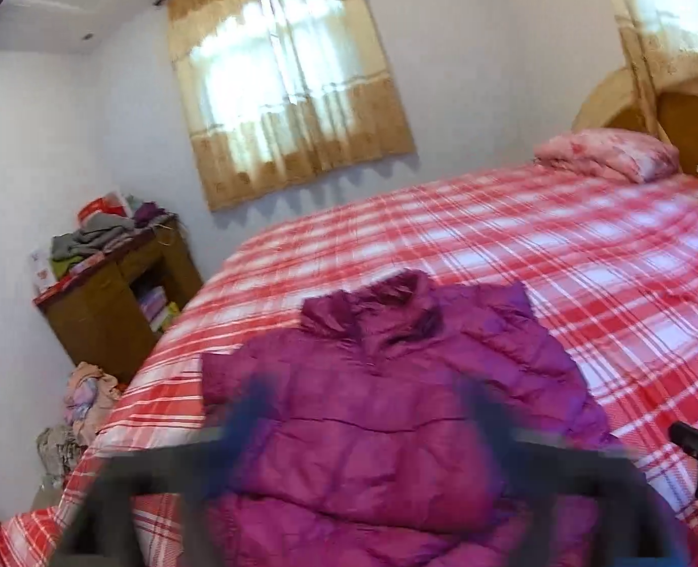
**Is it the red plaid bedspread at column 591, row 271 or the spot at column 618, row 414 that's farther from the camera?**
The red plaid bedspread at column 591, row 271.

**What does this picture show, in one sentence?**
A bedroom where a purple quilted jacket or vest is laid out on a bed, with blurry dark gripper parts in the foreground, a curtained window behind and a cluttered wooden desk to the left.

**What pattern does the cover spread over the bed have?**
It has a plaid pattern of crossing stripes.

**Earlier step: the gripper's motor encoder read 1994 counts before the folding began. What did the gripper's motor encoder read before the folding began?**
It read 1994 counts.

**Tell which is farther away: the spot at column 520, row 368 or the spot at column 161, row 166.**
The spot at column 161, row 166.

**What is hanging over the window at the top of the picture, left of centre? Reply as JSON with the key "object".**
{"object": "curtain"}

